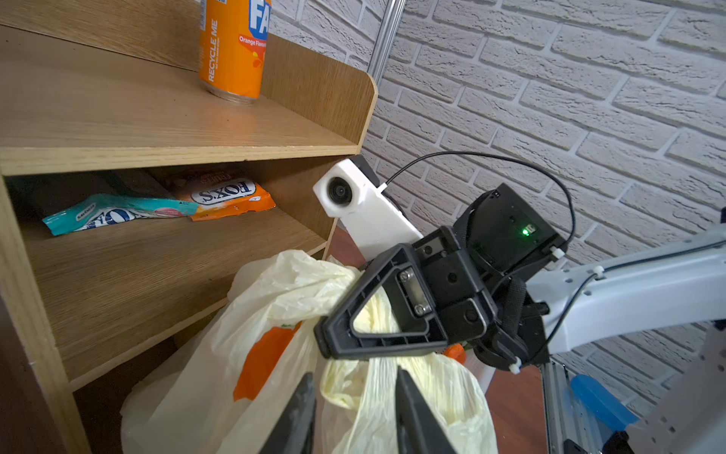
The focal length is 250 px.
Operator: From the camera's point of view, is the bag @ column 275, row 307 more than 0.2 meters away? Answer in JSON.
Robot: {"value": false}
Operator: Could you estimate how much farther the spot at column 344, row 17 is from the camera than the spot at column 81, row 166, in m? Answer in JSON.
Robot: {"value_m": 0.433}
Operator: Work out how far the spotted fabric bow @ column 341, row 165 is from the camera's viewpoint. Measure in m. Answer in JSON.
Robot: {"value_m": null}
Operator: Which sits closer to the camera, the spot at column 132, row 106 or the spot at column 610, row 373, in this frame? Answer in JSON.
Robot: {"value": "spot at column 132, row 106"}
